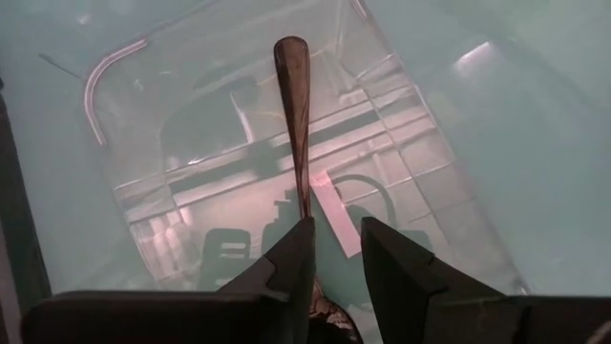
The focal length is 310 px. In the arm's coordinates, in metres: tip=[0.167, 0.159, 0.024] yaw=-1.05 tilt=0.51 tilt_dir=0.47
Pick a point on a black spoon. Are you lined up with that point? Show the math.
Black spoon: pixel (294, 115)
Going straight down, the gripper lands at: (328, 228)
Error right in the image ≈ -0.016 m
Error up in the image ≈ 0.052 m
Image right, in the arm's axes = (cos(yaw), sin(yaw)) = (cos(-1.05), sin(-1.05)) = (0.498, -0.867)
Image up, in the arm's axes = (-sin(yaw), cos(yaw)) = (0.867, 0.498)
Move = error right * image right + error up * image up = -0.016 * (0.498, -0.867) + 0.052 * (0.867, 0.498) = (0.037, 0.040) m
Target = tip + move = (0.167, 0.159) + (0.037, 0.040) = (0.204, 0.199) m
Distance to move = sqrt(0.037^2 + 0.040^2) = 0.054 m
Lined up (within 0.02 m)? 0.054 >= 0.02, so no
